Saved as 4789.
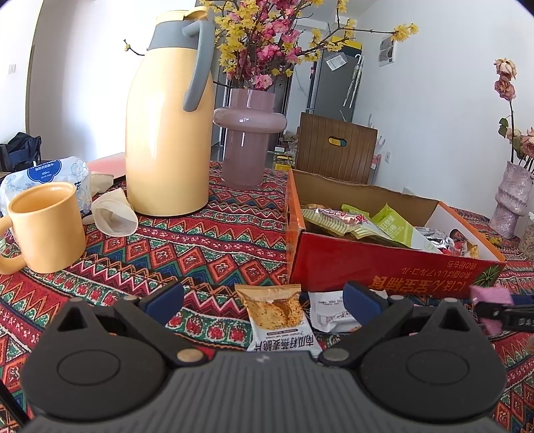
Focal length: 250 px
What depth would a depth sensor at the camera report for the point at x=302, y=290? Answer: 0.252 metres
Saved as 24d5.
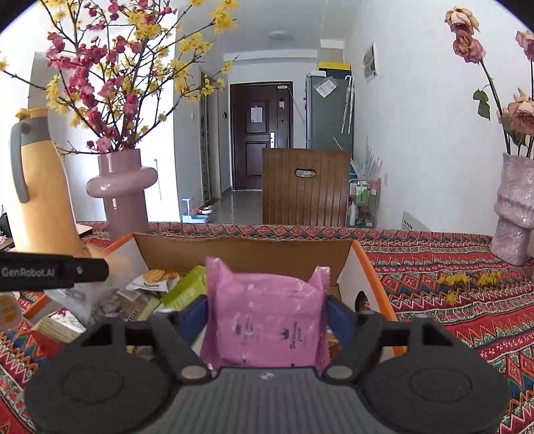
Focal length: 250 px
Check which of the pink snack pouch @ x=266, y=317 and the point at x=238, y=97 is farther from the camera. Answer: the point at x=238, y=97
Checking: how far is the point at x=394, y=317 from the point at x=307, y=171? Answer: 0.976 metres
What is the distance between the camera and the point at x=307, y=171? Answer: 1.061 metres
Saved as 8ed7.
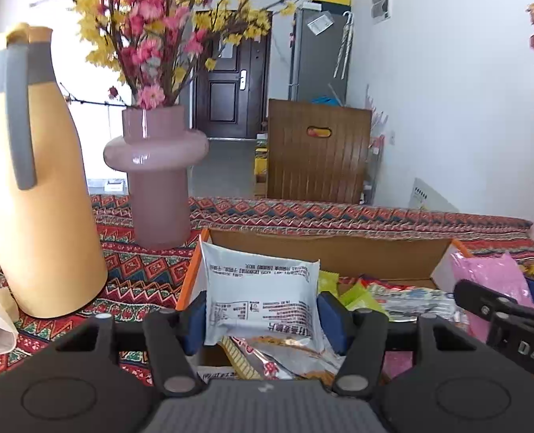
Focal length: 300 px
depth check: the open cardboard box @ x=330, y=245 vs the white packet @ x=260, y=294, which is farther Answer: the open cardboard box
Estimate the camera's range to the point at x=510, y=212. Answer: 0.766 metres
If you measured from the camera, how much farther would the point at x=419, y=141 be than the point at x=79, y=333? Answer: 1.356 metres
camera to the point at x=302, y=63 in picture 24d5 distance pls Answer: 3.577 metres
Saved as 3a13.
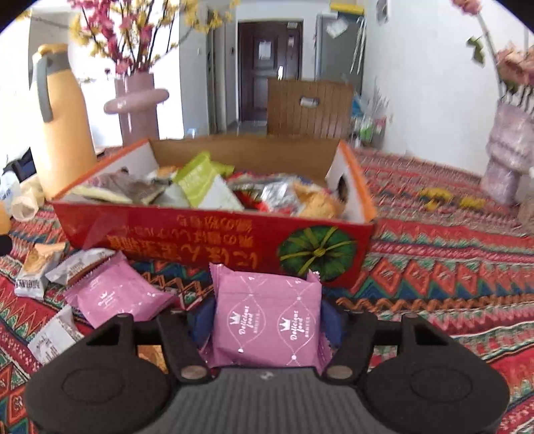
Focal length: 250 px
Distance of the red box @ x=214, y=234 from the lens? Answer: 0.185 metres
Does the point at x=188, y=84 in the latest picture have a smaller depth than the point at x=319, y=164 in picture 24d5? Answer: no
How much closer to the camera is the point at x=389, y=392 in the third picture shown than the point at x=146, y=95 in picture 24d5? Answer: 0.291 metres
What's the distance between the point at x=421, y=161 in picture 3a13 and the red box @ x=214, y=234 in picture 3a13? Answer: 0.608 metres
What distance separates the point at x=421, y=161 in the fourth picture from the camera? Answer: 0.542 metres
